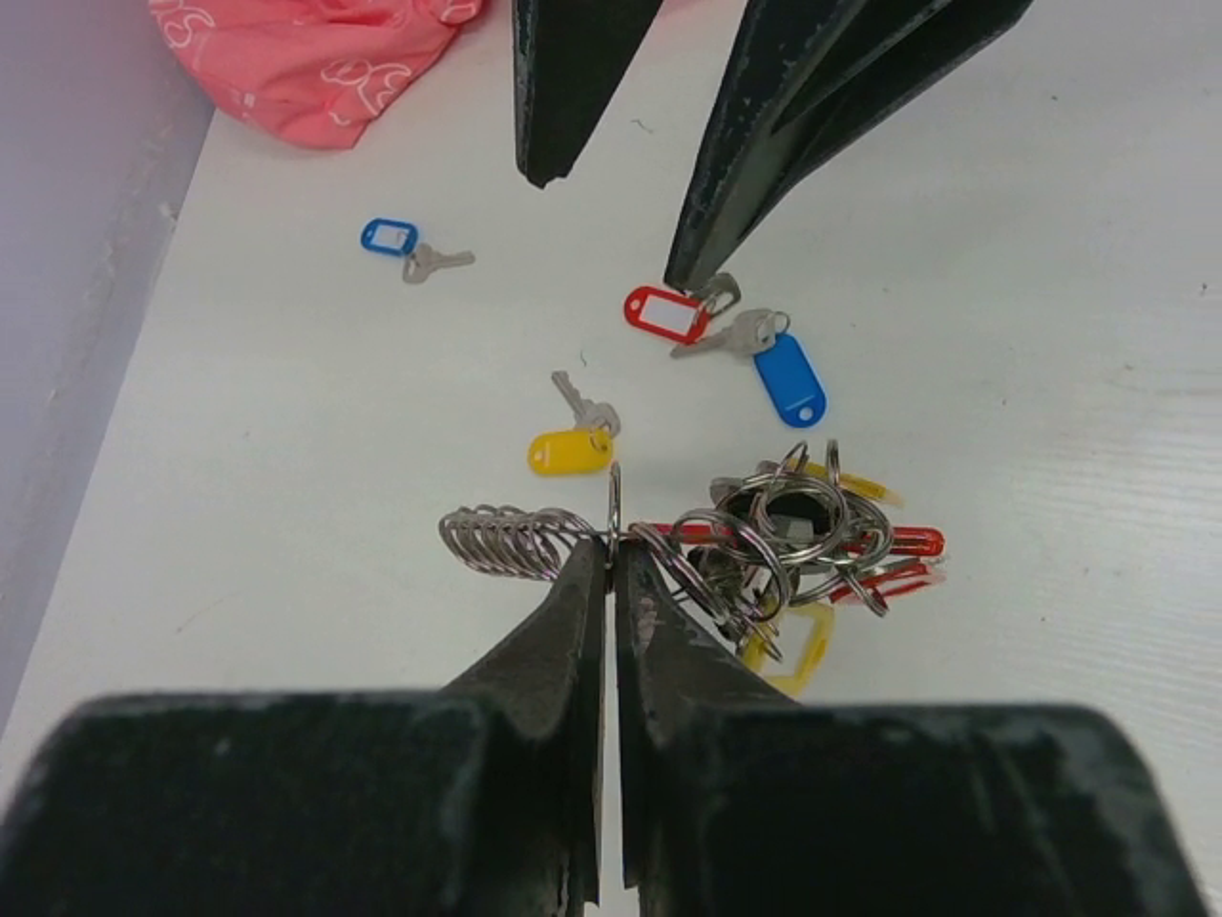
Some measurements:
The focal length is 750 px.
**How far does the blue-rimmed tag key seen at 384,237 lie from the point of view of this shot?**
Maybe 47.2 centimeters.

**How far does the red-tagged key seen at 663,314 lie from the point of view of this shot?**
Maybe 37.6 centimeters.

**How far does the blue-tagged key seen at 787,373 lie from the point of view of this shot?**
Maybe 34.2 centimeters.

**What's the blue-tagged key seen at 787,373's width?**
Best guess: 2.2 centimeters.

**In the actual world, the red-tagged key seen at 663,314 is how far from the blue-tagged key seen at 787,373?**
Close to 7.3 centimeters.

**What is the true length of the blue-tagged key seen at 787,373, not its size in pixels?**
4.2 centimeters, roughly.

